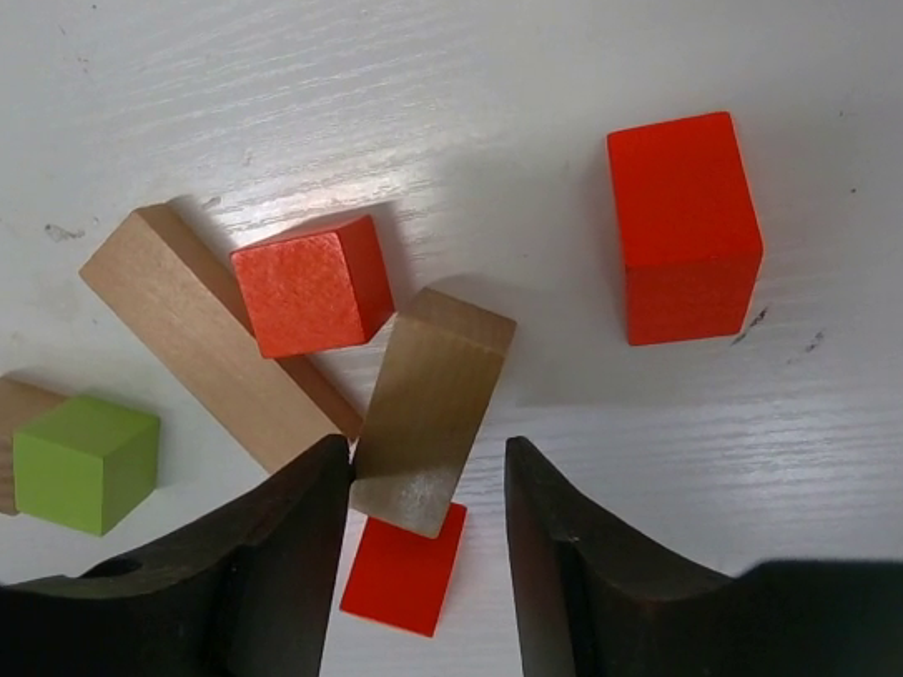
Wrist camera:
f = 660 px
With y pointing up, when moving the mouse from the red block located at column 692, row 247 to the lime green block located at column 87, row 458, is the vertical offset negative or positive?
Negative.

If a flashlight at the lime green block located at column 87, row 458 were aimed straight at the red block located at column 692, row 247, which way across the photo would its beam point, left or right?
Right.

If objects are stored in an array ordered by image column, with index 0 at the left, which gets index 0: the lime green block located at column 87, row 458 or the red block located at column 692, row 247?
The lime green block.

